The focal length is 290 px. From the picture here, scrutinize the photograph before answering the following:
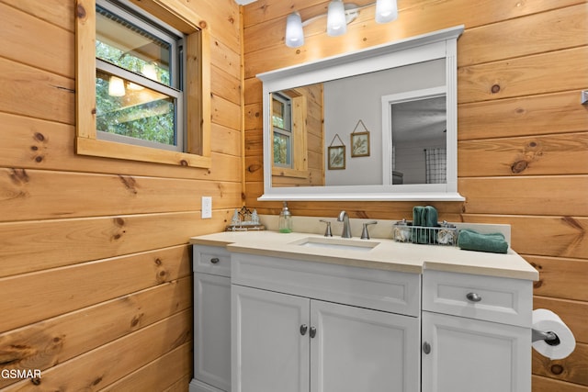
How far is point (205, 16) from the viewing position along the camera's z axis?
5.62 ft

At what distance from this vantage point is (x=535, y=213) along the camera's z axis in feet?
4.10

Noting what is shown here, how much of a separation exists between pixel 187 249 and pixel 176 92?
0.91 meters

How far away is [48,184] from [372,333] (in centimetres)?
129

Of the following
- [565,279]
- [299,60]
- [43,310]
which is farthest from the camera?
[299,60]

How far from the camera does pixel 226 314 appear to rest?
1479 millimetres

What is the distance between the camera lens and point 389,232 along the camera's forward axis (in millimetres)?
1534

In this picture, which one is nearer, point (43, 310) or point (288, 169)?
point (43, 310)

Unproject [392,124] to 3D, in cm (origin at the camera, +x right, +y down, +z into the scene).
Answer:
(52, -38, 152)

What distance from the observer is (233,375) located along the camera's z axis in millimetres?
1345

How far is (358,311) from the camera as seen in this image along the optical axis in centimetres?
109

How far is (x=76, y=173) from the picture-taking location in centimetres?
110

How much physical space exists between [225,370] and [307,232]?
33.6 inches

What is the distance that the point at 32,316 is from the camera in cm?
97

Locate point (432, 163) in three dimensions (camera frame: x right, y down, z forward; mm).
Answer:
(688, -160, 1431)

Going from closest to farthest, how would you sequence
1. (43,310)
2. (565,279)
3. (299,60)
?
(43,310)
(565,279)
(299,60)

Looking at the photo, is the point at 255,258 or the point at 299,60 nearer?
the point at 255,258

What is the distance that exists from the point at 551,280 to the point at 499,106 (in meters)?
0.79

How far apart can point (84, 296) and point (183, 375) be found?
0.75m

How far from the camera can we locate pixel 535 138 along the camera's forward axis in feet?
4.09

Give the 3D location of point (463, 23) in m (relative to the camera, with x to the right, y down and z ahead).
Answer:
(0.81, -0.83, 1.38)

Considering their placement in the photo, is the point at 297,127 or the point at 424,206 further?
the point at 297,127

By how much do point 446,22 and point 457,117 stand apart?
48cm
